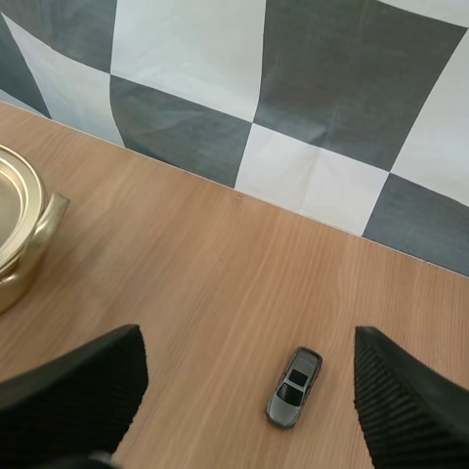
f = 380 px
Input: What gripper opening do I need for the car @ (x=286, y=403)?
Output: 0.024 meters
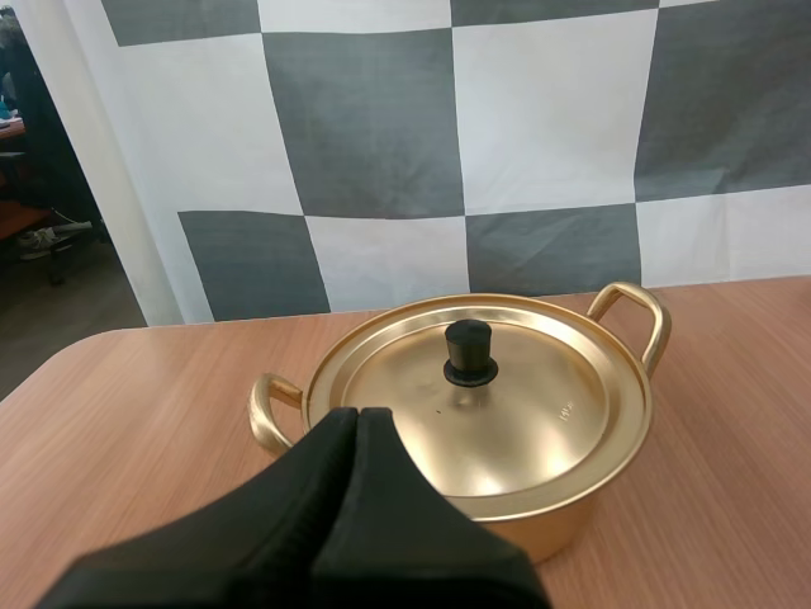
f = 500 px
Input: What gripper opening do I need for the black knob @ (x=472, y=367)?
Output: 0.019 meters
